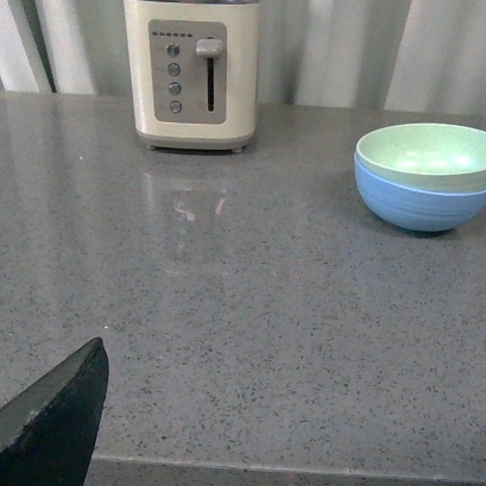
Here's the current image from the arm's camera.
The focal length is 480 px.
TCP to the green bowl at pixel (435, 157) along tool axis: 15 in
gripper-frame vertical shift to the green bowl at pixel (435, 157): 3 in down
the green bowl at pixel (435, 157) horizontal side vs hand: Right
